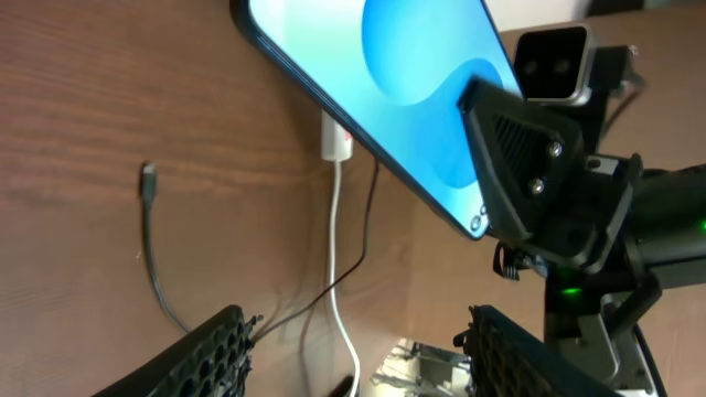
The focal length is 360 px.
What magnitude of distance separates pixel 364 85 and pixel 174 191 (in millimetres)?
285

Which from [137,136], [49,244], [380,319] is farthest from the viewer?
[380,319]

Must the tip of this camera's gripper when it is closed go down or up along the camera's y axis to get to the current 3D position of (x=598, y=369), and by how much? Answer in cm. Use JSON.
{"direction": "down", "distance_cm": 8.1}

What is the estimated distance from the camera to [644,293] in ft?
0.77

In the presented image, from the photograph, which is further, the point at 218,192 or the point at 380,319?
the point at 380,319

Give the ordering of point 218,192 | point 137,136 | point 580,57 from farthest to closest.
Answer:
1. point 218,192
2. point 137,136
3. point 580,57

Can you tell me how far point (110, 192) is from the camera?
283 mm

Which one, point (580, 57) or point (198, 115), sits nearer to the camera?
point (580, 57)

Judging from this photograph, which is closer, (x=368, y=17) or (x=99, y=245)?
(x=368, y=17)

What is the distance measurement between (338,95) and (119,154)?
260 millimetres

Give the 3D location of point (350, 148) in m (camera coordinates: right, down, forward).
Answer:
(-0.009, -0.083, 0.592)

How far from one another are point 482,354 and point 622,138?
840 millimetres

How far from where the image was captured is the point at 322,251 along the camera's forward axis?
584 millimetres

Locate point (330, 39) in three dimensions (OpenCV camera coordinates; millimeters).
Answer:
(-7, -44, 99)

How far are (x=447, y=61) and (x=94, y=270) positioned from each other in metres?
0.30

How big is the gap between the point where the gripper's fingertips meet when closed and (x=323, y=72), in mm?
70

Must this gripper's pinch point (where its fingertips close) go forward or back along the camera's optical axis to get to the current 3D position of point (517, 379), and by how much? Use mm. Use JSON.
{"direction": "back", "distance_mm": 29}

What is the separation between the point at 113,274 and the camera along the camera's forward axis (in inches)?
11.39

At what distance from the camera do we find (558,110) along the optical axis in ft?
0.69

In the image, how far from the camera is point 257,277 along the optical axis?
1.469 feet

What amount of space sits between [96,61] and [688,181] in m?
0.41

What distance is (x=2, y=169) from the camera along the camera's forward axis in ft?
0.74

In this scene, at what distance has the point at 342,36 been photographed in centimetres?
10.1

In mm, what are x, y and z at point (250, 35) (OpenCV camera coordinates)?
(-26, -40, 87)

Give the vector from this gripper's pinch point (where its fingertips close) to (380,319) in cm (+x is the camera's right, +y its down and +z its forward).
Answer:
(5.7, 24.6, 73.8)

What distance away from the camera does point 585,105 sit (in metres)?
0.21

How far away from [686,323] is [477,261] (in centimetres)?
41.4
